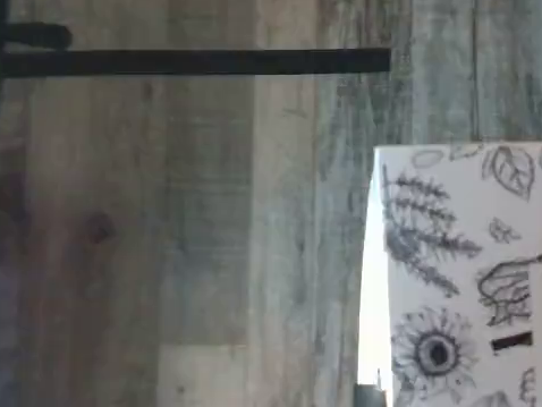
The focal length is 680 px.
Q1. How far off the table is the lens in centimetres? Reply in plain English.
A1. It's 50.7 centimeters up.

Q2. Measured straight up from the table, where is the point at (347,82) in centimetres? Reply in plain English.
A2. Its height is 0.0 centimeters.

